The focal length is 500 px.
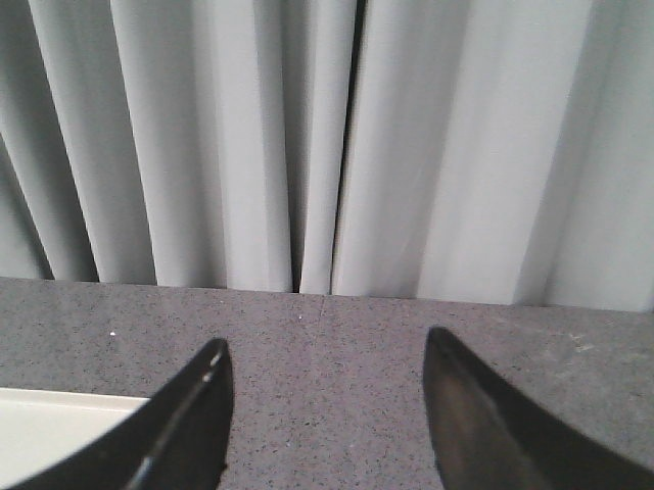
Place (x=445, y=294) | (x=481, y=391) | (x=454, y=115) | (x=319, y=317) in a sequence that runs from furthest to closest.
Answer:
1. (x=445, y=294)
2. (x=319, y=317)
3. (x=454, y=115)
4. (x=481, y=391)

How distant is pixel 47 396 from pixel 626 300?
0.687 meters

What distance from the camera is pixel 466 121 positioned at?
58.1cm

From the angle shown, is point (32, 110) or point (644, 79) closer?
point (644, 79)

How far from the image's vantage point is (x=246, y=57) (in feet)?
1.733

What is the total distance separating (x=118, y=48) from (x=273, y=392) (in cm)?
39.7

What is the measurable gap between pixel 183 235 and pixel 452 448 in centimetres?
61.1

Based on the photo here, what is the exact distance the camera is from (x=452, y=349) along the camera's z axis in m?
0.100

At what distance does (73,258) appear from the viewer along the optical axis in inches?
27.92

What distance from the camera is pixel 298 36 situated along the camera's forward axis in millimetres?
541

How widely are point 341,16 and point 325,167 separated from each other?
0.528ft

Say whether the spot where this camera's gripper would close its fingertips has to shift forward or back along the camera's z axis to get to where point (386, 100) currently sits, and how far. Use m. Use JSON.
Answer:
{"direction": "forward", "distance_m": 0.429}

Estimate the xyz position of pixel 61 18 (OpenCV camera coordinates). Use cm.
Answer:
(-28.2, -23.1, 54.6)

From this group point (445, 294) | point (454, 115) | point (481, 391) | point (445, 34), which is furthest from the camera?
point (445, 294)

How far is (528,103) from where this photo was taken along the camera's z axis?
54.4 centimetres

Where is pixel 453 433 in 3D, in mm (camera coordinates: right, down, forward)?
(24, 37, 93)

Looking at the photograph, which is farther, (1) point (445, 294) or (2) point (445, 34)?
(1) point (445, 294)

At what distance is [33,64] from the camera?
592 millimetres

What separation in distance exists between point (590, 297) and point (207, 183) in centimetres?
52.3

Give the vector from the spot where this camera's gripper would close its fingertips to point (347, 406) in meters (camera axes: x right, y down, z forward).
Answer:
(0.021, 0.142, 0.390)

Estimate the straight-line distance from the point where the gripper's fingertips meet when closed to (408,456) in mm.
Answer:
388

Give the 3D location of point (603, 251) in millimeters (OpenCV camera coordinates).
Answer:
(352, 23, 639)

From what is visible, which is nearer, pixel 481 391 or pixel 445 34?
pixel 481 391

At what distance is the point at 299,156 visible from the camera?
1.984 feet

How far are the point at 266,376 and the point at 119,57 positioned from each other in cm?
39.4

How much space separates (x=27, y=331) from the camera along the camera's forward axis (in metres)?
0.609

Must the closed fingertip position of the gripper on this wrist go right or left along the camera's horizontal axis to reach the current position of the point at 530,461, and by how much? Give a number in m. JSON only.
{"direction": "right", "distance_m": 0.023}
